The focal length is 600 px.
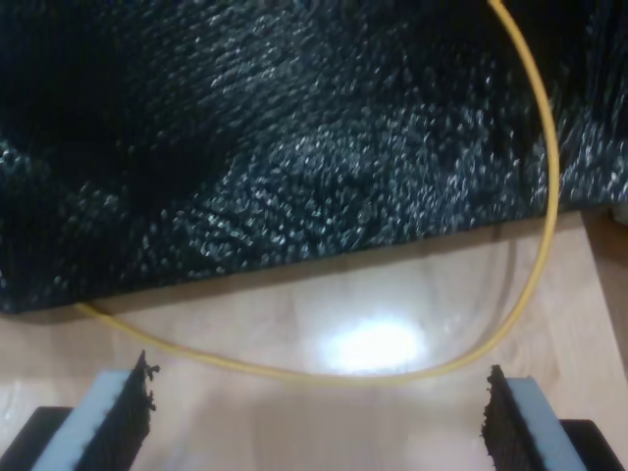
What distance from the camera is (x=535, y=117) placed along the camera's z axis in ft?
1.250

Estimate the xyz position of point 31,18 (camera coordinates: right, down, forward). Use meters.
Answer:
(-0.190, -0.141, 0.394)

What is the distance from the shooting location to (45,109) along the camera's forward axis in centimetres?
38.2

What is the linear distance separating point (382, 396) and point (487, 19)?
25.1 cm

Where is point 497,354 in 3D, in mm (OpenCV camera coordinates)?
(106, 73, 364)

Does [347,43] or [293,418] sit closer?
[293,418]

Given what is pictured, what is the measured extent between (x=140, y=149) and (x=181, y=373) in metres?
0.141

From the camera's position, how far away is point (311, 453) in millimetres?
354

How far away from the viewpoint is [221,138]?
0.378 m

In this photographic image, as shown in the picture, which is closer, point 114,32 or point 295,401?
point 295,401

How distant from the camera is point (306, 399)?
36.0cm

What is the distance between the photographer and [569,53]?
38.9cm

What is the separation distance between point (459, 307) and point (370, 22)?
0.638ft

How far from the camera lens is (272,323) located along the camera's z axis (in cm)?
37.0

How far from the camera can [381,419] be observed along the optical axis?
357mm

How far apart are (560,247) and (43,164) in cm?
32.7

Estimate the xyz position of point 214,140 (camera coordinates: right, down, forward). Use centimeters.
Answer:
(-6.7, -5.8, 37.7)

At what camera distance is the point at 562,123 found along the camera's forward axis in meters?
0.381

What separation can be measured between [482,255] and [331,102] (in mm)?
137

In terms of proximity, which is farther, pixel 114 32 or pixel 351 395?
pixel 114 32

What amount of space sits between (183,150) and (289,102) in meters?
0.074
